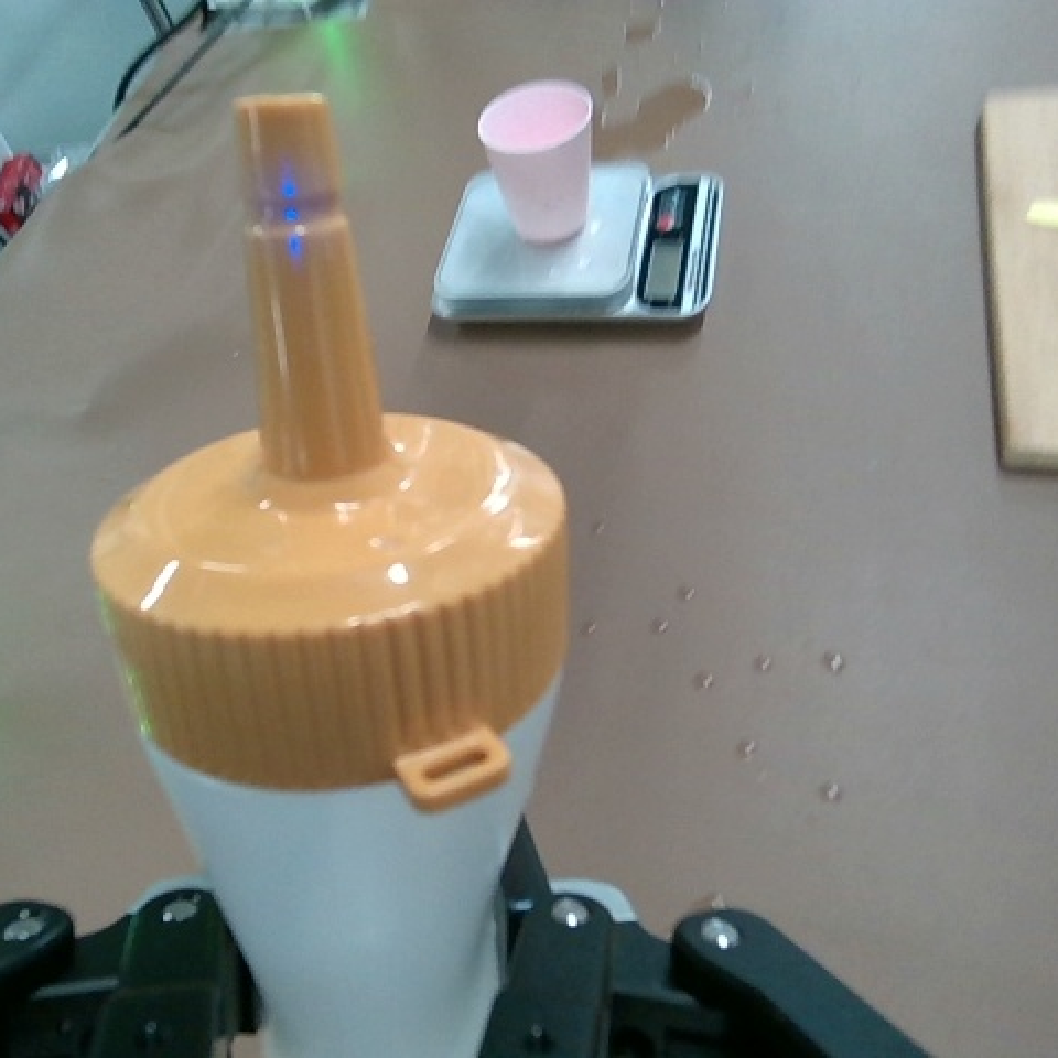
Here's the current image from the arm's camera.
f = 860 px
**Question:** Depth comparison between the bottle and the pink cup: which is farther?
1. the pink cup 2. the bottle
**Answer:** 1

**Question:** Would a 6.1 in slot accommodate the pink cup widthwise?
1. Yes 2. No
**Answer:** 1

